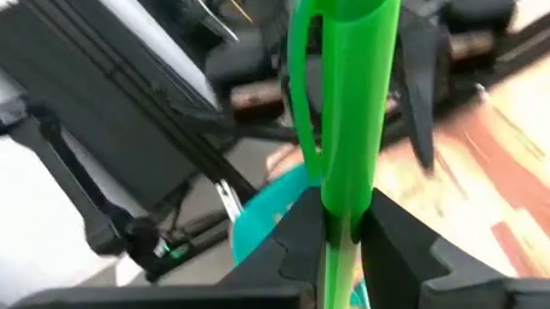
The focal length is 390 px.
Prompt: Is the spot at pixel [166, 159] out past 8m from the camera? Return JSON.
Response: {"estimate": false}

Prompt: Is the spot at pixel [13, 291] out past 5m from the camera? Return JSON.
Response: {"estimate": false}

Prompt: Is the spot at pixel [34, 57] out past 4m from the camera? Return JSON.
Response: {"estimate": false}

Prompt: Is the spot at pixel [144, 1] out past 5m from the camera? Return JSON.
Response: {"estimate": false}

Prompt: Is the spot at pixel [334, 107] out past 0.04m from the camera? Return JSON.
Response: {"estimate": true}

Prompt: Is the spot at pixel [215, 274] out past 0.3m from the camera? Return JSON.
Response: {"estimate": true}

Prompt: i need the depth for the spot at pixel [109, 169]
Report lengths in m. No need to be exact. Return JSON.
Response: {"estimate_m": 3.2}

